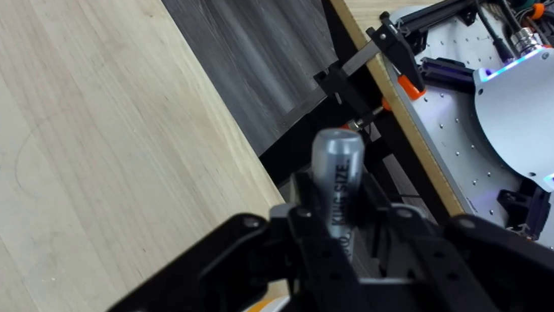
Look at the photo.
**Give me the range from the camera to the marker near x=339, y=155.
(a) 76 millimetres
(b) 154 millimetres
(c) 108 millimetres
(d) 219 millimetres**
b

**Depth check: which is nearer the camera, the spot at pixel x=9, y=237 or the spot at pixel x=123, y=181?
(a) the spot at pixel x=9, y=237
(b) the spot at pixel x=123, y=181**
a

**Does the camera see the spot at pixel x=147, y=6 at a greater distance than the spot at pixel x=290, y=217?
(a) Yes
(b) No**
a

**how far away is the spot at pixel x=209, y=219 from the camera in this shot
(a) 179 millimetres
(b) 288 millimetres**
b

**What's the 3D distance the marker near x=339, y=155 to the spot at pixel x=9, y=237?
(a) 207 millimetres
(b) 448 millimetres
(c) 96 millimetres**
a

